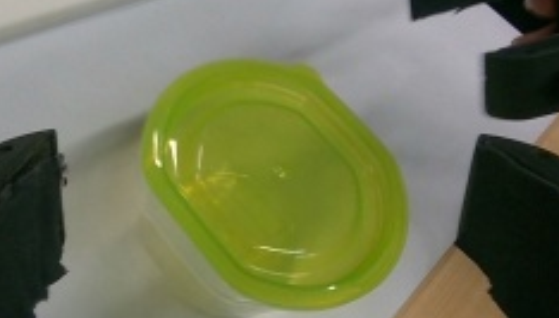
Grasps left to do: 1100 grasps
From where the camera is, is the spot at pixel column 400, row 96 the more distant one compared to the spot at pixel column 359, row 276? (Y/N)

Y.

What's the range from the camera to the spot at pixel column 469, row 307 (cm)?

31.0

What's the distance to the container at column 271, row 185 from the camera position (cm)?

19.2

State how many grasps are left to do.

There are 1100 grasps left to do.

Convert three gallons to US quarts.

12 quarts

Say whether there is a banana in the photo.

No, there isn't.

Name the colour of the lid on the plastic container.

The lid is bright lime green.

The spot at pixel column 34, row 211 or the spot at pixel column 177, row 132, farther from camera?

spot at pixel column 177, row 132

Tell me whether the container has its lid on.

Yes, it's on.

